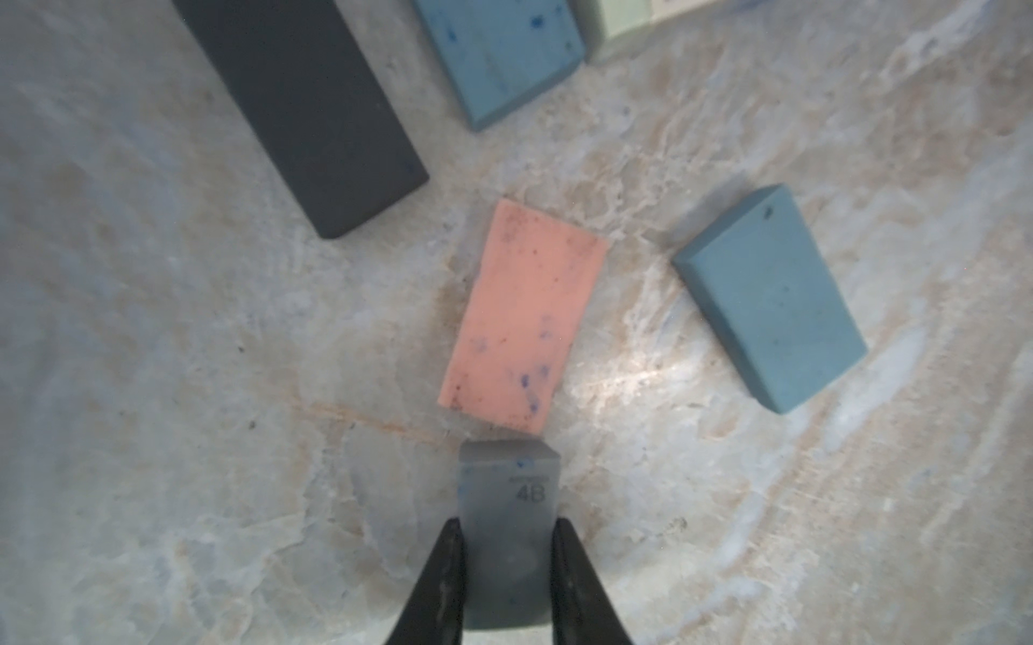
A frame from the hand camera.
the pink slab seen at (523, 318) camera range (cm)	7.8
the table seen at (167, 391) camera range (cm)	8.5
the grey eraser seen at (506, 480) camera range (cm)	8.4
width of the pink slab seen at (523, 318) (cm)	2.4
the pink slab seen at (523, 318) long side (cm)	4.4
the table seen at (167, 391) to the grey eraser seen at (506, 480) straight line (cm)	8.2
